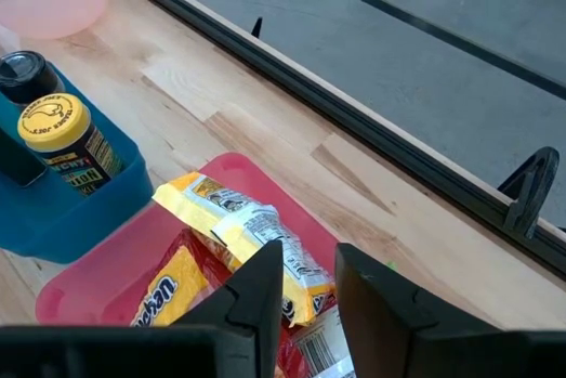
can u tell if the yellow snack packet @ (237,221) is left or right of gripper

left

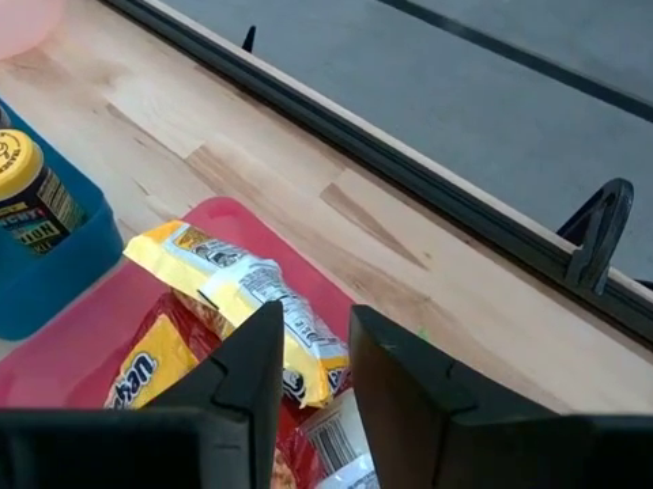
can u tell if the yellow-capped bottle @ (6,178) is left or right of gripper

left

